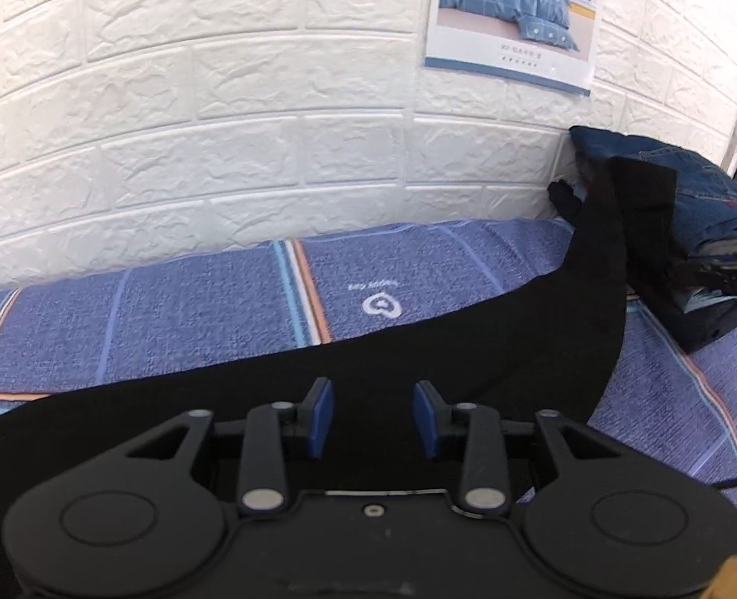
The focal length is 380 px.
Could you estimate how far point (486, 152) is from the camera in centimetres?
39.6

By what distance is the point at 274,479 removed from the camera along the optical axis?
0.065m

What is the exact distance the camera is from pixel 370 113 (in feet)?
1.101

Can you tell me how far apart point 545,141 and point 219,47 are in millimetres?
375

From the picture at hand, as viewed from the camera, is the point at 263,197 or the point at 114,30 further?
the point at 263,197

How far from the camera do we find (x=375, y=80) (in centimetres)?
31.5

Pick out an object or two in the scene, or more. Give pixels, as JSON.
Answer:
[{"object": "blue striped bedsheet", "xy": [180, 311]}]

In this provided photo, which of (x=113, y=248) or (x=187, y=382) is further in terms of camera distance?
(x=113, y=248)

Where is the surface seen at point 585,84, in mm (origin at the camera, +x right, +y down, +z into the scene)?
(269, -262, 363)

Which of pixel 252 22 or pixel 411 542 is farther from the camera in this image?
pixel 252 22

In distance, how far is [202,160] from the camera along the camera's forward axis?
317 mm

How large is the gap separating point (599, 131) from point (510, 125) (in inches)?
5.08

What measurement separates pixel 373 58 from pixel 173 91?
0.181m

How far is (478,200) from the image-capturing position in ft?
1.432

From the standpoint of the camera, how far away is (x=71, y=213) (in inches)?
11.84

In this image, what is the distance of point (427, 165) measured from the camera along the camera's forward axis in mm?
387

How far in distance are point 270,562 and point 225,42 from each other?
345 millimetres

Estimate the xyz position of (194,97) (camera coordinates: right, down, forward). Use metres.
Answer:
(-0.151, -0.176, 0.277)
